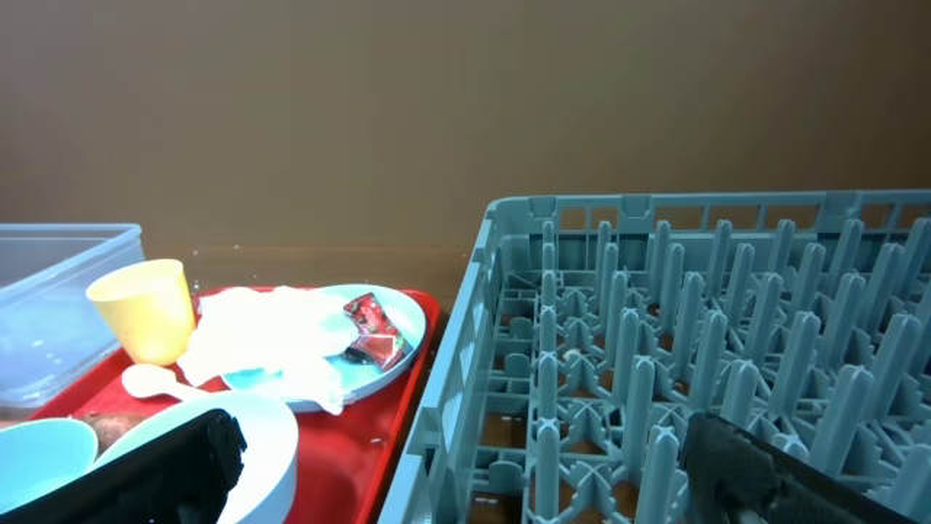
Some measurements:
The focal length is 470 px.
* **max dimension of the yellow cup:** 3.9 inches
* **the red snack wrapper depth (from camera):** 16.8 inches
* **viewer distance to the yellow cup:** 15.7 inches
